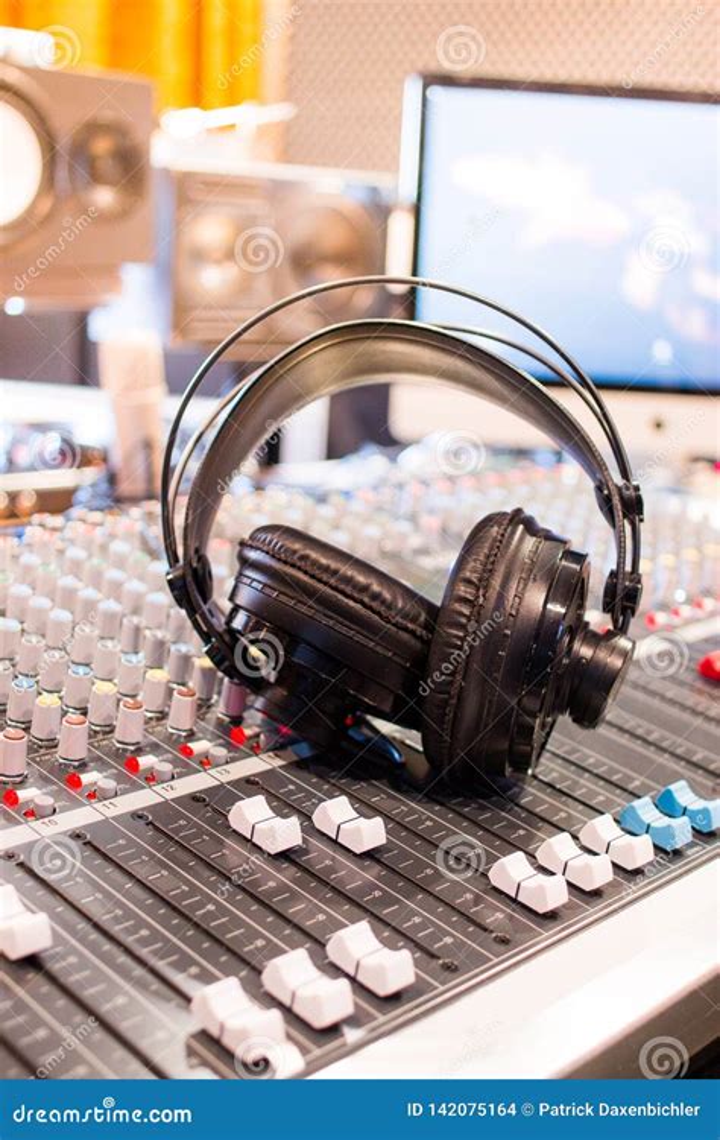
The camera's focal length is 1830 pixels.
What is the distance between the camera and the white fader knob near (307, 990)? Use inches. 20.5 in
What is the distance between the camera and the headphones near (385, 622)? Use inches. 24.7 in
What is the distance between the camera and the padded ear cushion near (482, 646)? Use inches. 23.9 in
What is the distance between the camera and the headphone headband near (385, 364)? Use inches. 27.5 in
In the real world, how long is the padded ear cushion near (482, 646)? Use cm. 9.2 cm
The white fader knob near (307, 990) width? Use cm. 1.4 cm
